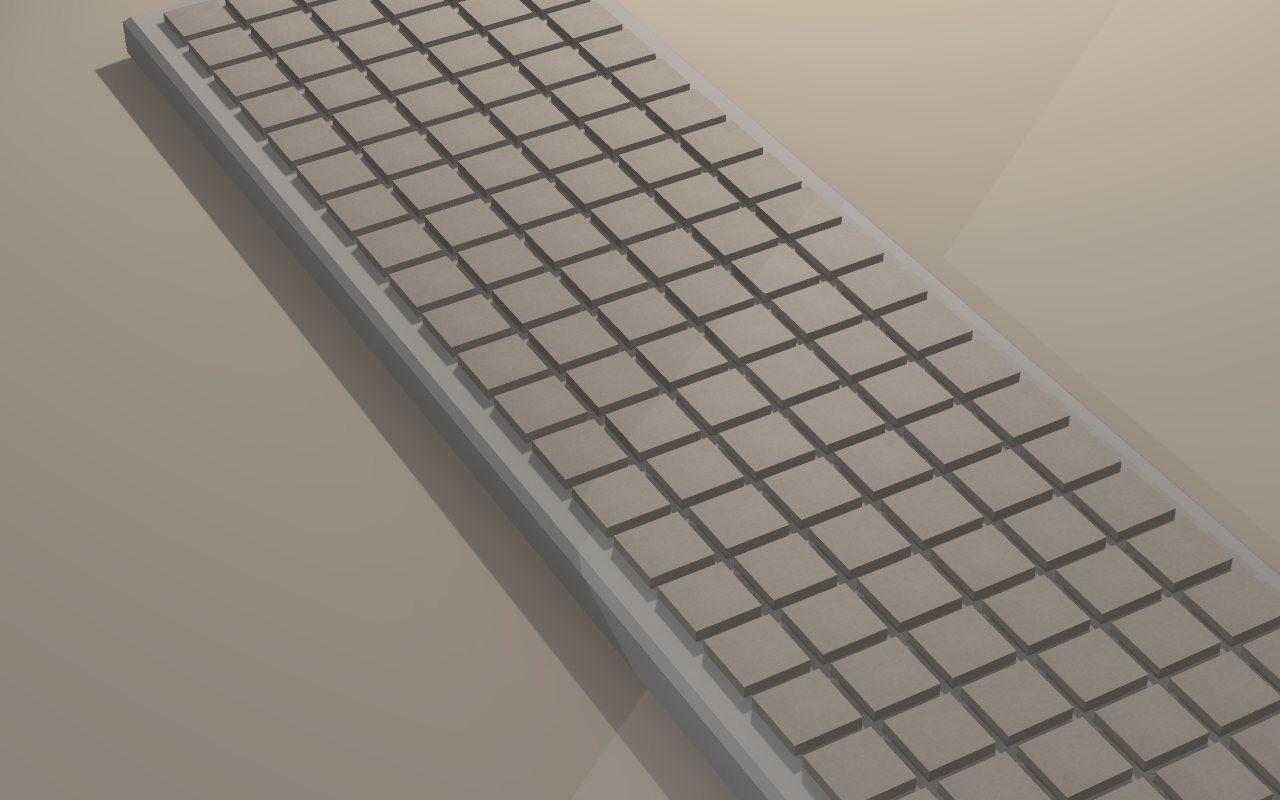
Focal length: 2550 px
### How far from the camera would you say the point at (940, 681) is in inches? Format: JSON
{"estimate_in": 20.5}

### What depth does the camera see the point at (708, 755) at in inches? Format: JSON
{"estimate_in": 20.4}

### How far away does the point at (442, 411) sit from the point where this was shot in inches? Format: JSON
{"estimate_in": 23.5}

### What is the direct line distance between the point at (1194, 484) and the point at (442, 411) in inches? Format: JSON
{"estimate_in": 6.9}

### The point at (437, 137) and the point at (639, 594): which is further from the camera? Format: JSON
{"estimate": "point at (437, 137)"}

